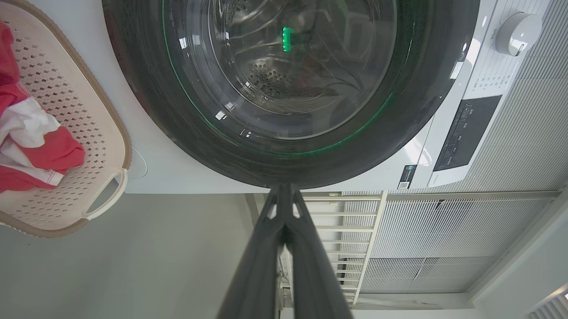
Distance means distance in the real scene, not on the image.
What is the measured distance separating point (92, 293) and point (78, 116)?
40.2 cm

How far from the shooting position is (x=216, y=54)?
33.7 cm

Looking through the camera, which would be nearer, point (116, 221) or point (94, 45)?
point (94, 45)

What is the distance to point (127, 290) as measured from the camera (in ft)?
1.881

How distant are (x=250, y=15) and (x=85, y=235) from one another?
55.0 centimetres

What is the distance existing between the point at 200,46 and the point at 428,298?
269.6 cm

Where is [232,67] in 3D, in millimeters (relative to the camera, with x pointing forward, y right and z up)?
(356, -86, 169)

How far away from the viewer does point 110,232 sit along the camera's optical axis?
0.516m

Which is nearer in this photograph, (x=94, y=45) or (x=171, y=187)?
(x=94, y=45)

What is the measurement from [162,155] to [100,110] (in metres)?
0.122

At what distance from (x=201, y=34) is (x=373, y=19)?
251mm

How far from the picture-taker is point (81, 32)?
0.325m

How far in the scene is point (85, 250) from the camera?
0.451m

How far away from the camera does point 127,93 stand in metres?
0.365

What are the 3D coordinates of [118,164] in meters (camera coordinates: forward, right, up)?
(0.412, -0.323, 0.008)

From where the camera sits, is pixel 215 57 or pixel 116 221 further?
pixel 116 221

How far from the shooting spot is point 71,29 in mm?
324

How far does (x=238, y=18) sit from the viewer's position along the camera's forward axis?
1.018 feet

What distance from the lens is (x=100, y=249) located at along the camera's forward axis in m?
0.489

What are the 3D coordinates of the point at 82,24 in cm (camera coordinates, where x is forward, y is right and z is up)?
(31.9, -31.8, 22.9)

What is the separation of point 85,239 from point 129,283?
213 millimetres
